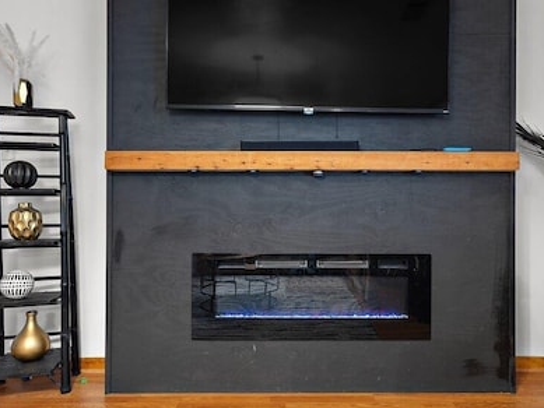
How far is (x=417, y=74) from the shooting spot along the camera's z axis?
10.0ft

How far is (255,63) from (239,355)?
1469 millimetres

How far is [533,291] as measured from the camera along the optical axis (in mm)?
3506

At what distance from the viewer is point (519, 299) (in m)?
3.51

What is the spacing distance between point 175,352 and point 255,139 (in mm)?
1162

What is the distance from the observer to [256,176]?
3138mm

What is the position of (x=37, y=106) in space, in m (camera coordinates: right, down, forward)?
(-1.33, -0.55, 3.60)

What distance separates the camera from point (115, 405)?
9.72ft

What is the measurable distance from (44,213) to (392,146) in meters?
2.00

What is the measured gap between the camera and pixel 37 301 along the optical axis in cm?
310

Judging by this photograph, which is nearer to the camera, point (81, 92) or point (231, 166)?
point (231, 166)

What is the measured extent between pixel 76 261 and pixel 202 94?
1.26m

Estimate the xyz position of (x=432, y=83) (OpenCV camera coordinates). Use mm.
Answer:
(805, -605, 3052)

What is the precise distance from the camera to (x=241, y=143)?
3158mm

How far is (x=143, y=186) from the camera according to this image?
316 cm

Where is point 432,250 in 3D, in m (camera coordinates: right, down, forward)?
(0.82, 0.24, 3.11)

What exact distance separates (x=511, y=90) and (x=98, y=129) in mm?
2267

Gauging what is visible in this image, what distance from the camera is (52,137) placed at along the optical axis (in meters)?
3.63

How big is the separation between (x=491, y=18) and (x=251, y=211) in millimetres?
1580
